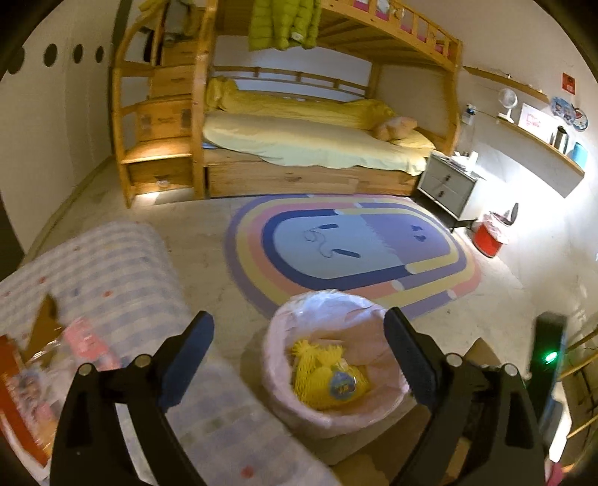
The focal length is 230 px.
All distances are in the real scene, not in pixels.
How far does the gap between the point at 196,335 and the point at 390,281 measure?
0.92m

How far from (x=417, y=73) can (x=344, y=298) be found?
8.059 feet

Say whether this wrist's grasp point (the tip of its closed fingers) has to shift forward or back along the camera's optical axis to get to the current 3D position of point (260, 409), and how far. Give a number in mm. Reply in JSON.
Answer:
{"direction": "forward", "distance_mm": 57}

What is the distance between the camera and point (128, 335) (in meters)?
0.17

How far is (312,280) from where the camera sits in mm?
841

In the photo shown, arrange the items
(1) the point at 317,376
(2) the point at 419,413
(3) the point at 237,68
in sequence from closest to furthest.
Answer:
(2) the point at 419,413 → (1) the point at 317,376 → (3) the point at 237,68

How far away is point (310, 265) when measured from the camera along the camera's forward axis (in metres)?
0.90

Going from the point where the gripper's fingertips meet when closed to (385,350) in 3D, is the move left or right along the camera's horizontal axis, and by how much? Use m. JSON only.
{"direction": "right", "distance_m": 0.176}

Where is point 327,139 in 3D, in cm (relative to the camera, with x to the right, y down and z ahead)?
(17.0, -66.7, 122.9)

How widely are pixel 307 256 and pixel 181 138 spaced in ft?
3.50

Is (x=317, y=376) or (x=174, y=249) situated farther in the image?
(x=174, y=249)

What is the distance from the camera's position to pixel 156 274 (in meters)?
0.26

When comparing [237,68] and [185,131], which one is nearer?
[185,131]

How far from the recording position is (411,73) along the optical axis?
1613mm

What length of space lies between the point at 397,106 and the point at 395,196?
1258mm

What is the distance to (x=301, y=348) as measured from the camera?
1.517 feet

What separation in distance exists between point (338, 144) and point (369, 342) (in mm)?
1122

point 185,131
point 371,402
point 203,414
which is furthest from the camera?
point 185,131

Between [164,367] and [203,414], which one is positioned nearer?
[164,367]

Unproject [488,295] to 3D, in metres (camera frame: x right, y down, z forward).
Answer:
(1.025, 0.227, 0.913)

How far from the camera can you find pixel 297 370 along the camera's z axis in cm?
44.1

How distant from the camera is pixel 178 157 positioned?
1.09m

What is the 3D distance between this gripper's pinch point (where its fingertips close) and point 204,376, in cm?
11.9

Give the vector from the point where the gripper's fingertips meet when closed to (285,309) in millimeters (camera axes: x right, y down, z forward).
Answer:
(-22, 65, 265)

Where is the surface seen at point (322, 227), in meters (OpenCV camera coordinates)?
(0.118, -0.126, 1.116)

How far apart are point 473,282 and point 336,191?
0.98 meters

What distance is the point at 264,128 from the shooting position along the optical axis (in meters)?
1.13
